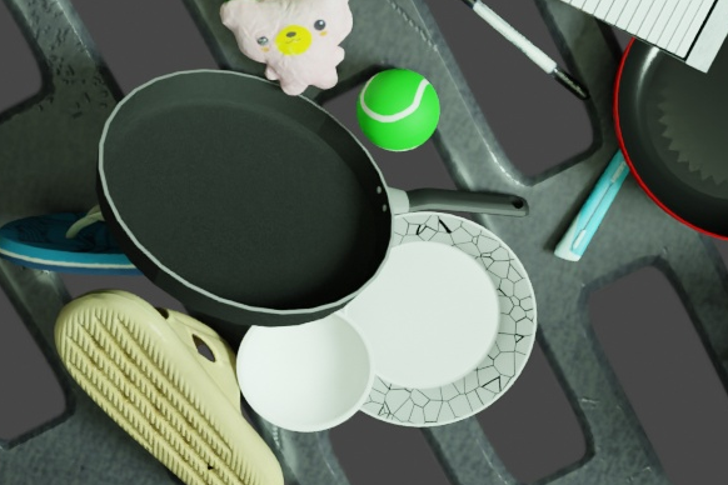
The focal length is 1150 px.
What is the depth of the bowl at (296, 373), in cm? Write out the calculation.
Opposite edges: (236, 373), (373, 373)
True size across the view: about 11.2 cm
Size in pixels = 373 - 236 = 137 px
Distance = focal length * true size / size in pixels = 1150 * 11.2 / 137 = 94.0 cm
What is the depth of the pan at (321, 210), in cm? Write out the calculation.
Opposite edges: (98, 148), (524, 210)
True size across the view: about 32.8 cm
Size in pixels = sqrt((524 - 98)^2 + (210 - 148)^2) = 430 px
Distance = focal length * true size / size in pixels = 1150 * 32.8 / 430 = 87.7 cm
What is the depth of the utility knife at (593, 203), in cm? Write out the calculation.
Opposite edges: (625, 160), (562, 259)
True size across the view: about 9.7 cm
Size in pixels = sqrt((625 - 562)^2 + (259 - 160)^2) = 117 px
Distance = focal length * true size / size in pixels = 1150 * 9.7 / 117 = 95.3 cm
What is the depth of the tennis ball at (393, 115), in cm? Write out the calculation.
Opposite edges: (356, 110), (441, 110)
True size across the view: about 6.7 cm
Size in pixels = 441 - 356 = 85 px
Distance = focal length * true size / size in pixels = 1150 * 6.7 / 85 = 90.6 cm
